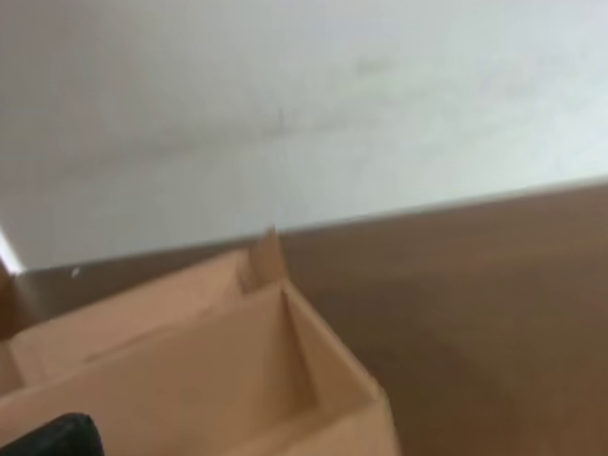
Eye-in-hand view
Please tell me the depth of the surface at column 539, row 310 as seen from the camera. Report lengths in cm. 39.9 cm
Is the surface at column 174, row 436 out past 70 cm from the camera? No
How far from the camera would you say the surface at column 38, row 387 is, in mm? 305 mm
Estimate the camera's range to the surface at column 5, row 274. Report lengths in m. 0.775 m
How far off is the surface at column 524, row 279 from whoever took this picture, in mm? 442 mm
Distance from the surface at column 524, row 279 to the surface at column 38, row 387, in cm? 36.1 cm
